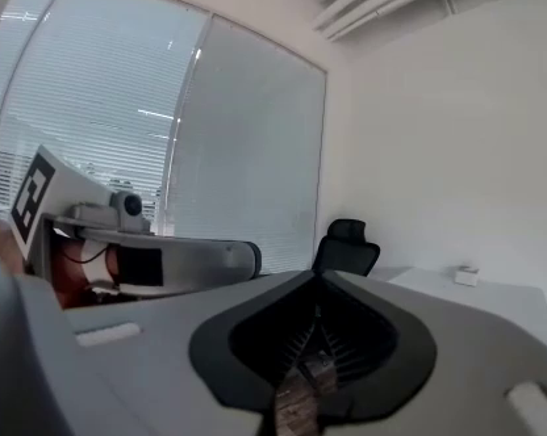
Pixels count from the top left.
### Which of the surface at (280, 156) and the point located at (467, 273) is the camera farther from?
That would be the surface at (280, 156).

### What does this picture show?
A wide-angle view from a gripper over a pale table in a white room, with a robot arm on the left, a black office chair and large windows with blinds.

### Depth of the surface at (292, 66) minus depth of the surface at (143, 121)?
Roughly 314 mm farther from the camera.

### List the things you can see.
gripper, robot arm, camera, black-and-white marker, office chair, tables, windows, blinds, small white object

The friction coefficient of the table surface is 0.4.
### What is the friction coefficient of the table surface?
0.4

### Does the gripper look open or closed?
Closed, or nearly so

